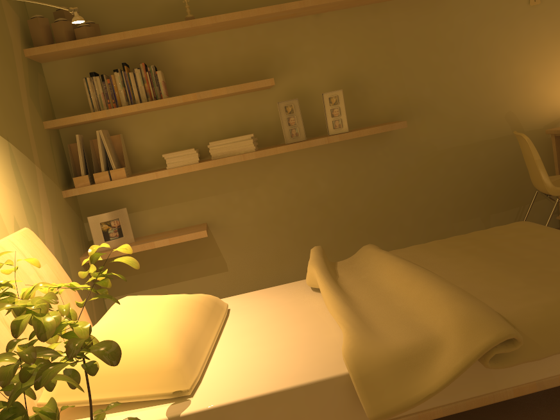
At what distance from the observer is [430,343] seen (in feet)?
5.38

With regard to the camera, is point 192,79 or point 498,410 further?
point 192,79

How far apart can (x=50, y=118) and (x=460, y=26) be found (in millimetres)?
2660

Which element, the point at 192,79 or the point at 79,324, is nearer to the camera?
the point at 79,324

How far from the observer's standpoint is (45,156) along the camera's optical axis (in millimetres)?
3140

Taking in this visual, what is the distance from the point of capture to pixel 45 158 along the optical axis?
3.13m

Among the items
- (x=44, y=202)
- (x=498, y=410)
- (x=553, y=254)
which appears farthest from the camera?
(x=44, y=202)

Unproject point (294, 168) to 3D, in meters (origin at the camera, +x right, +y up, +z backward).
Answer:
(0.09, 0.27, -3.74)

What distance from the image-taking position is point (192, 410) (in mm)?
1599

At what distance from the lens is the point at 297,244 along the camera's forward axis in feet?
12.5

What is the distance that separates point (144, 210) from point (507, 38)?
2.66 metres

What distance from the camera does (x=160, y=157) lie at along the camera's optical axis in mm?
3634

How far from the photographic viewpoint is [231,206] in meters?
3.73

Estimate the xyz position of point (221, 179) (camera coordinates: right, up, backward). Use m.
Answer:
(-0.38, 0.19, -3.70)

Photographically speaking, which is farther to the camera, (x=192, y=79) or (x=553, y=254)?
(x=192, y=79)

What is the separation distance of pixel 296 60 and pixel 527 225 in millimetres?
1789

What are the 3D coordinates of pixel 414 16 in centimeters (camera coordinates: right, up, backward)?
(88, 126, -370)

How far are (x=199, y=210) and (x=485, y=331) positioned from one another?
2432mm

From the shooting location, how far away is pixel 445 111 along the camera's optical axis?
150 inches

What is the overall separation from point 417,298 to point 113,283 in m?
2.37

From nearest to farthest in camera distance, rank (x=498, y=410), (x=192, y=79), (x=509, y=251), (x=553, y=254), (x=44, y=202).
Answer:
(x=498, y=410) → (x=553, y=254) → (x=509, y=251) → (x=44, y=202) → (x=192, y=79)

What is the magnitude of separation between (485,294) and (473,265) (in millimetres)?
348

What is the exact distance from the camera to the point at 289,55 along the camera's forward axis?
143 inches
